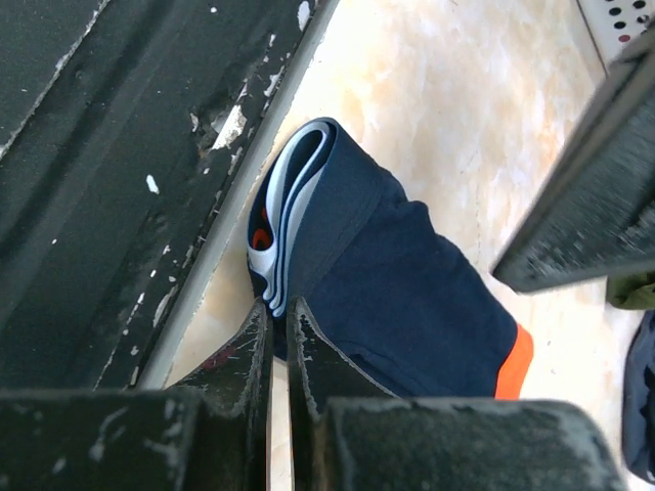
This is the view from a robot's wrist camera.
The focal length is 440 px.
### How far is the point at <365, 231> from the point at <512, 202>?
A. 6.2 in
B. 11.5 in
A

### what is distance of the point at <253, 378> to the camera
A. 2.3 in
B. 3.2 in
B

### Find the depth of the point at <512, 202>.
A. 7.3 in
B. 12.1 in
B

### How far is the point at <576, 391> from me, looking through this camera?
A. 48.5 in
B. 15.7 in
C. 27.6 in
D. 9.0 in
B

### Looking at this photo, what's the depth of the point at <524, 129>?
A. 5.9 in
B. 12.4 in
B

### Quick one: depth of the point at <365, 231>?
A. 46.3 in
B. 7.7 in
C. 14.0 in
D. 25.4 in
B

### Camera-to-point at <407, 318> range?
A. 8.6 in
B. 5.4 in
A

